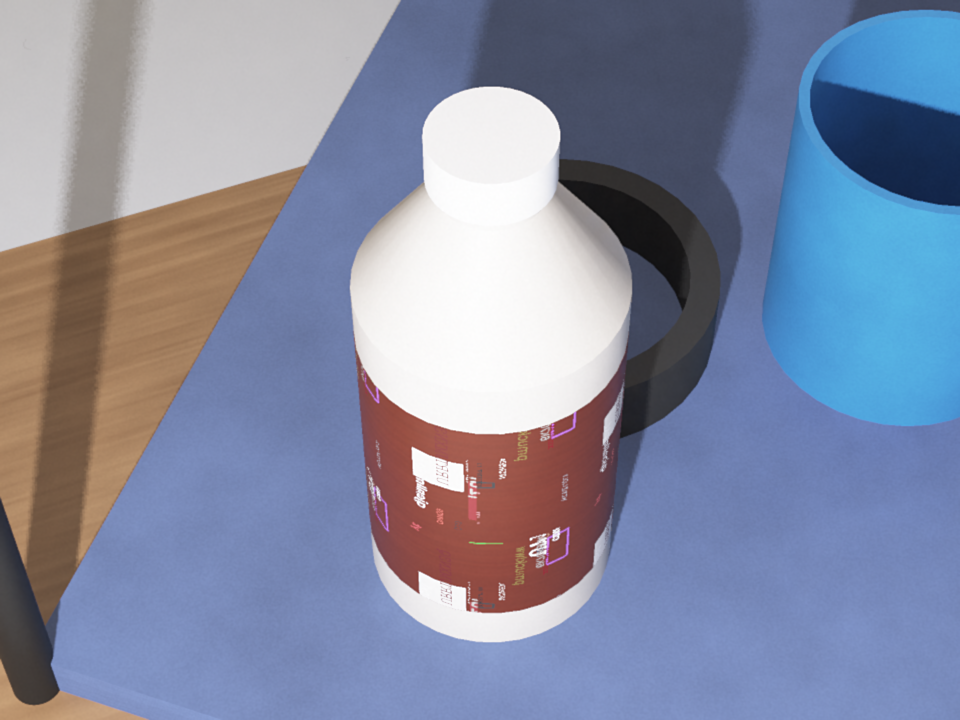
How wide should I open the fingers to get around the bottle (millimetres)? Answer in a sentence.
To grasp the bottle, the gripper must open about 65mm.

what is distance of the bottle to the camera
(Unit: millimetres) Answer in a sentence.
The distance between the lens and the bottle is 441mm.

